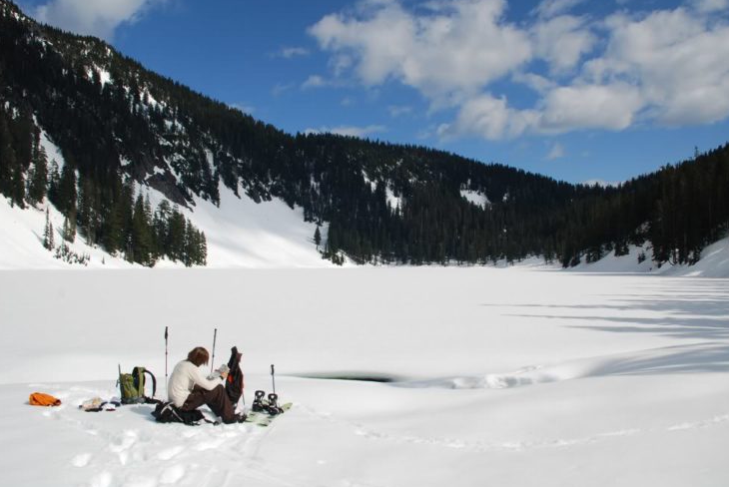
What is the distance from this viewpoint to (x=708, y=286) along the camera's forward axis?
37047mm

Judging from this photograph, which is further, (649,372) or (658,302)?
(658,302)

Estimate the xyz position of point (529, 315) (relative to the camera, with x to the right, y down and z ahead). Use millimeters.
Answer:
(7664, 3355, 21798)

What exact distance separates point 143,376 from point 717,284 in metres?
45.1

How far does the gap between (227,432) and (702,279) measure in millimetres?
54430

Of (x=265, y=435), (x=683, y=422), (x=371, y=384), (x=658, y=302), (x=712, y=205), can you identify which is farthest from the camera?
(x=712, y=205)

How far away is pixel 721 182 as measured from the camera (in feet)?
206

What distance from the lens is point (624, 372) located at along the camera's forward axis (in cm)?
967

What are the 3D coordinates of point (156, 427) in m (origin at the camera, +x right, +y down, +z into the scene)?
(-3.30, 2.92, 7.44)

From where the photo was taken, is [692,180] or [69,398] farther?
[692,180]

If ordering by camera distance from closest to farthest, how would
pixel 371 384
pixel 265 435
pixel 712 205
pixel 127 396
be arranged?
pixel 265 435
pixel 127 396
pixel 371 384
pixel 712 205

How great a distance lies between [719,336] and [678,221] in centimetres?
5858

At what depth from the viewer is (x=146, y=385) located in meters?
11.3

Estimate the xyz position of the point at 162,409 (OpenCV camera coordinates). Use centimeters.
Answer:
(-338, 278, 784)

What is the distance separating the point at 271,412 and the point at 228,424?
781 millimetres

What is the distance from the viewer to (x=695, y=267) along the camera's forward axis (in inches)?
2230

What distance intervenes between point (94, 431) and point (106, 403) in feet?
4.58

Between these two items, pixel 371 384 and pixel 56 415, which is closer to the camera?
pixel 56 415

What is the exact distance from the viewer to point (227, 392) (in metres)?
8.68

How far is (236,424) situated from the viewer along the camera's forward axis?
7.73 meters

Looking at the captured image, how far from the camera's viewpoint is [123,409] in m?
8.43

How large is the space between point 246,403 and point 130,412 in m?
2.05

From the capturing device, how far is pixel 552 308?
24376 mm
